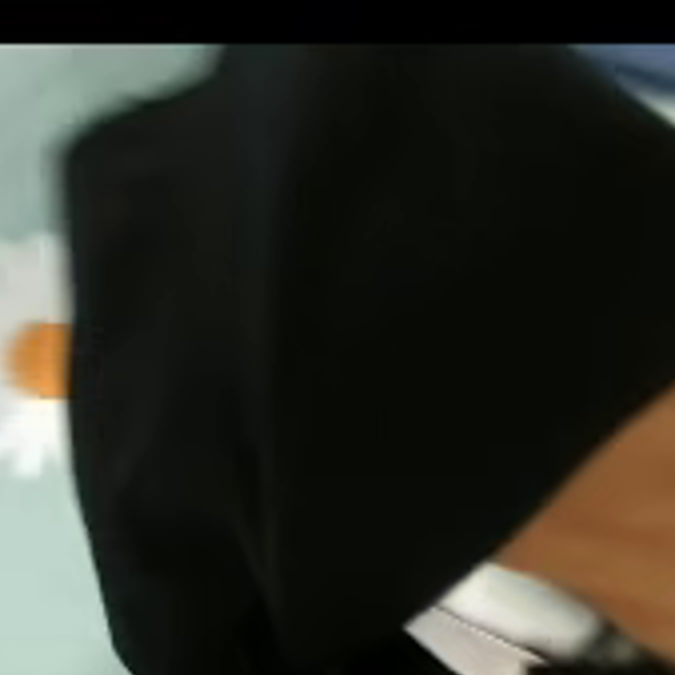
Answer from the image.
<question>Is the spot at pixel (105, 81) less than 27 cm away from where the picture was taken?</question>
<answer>no</answer>
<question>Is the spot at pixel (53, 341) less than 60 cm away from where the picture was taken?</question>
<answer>yes</answer>
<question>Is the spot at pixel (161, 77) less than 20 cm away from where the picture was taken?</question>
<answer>no</answer>
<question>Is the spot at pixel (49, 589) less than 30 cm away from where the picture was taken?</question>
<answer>no</answer>
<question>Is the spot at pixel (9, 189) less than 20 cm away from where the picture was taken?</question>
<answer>no</answer>
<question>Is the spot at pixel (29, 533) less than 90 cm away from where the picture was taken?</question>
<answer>yes</answer>
